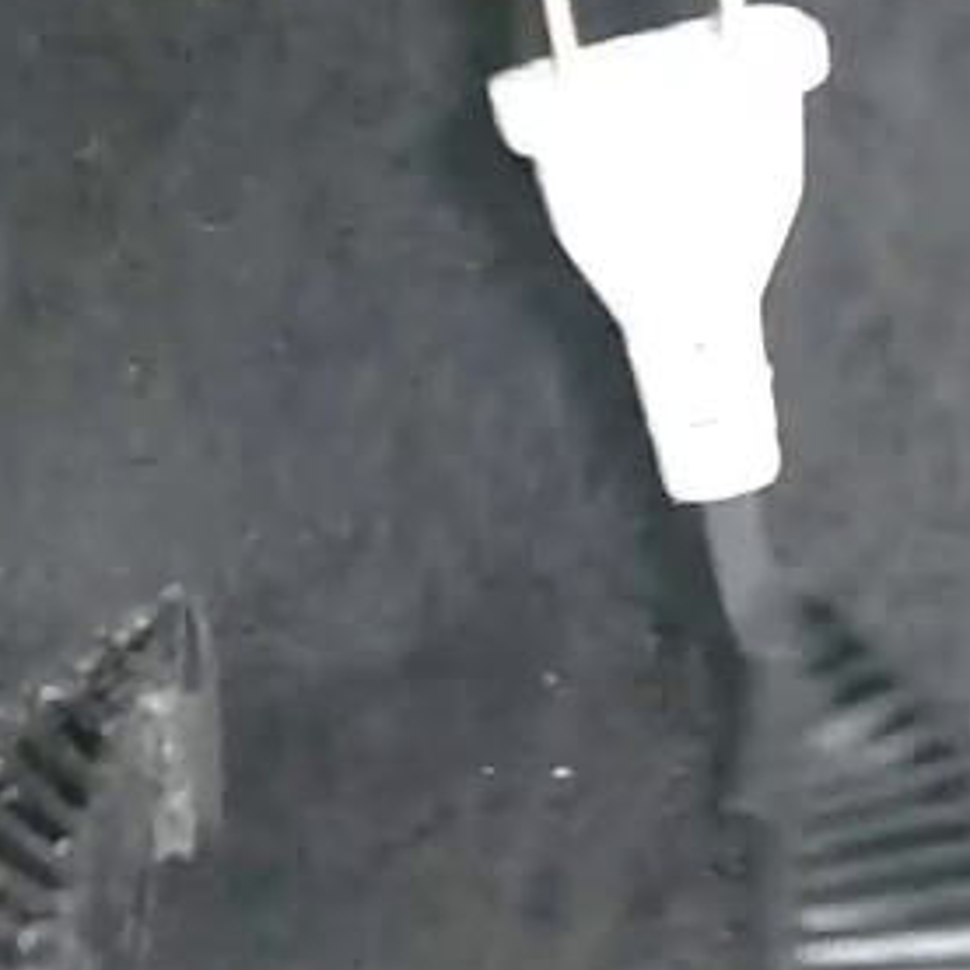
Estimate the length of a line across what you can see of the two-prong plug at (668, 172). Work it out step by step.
True size ≈ 2.1 cm
Edge pixels: (554, 226), (802, 111)
Size in pixels = √((802 - 554)² + (226 - 111)²) = 273 px
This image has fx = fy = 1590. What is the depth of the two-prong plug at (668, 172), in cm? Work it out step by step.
Depth = focal length × true size / size in pixels = 1590 × 2.1 / 273 = 12.2 cm
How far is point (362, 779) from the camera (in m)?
0.151
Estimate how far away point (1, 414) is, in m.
0.133
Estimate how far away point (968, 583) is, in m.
0.152
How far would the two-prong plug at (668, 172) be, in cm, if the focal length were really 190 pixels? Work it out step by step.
Depth = focal length × true size / size in pixels = 190 × 2.1 / 273 = 1.5 cm
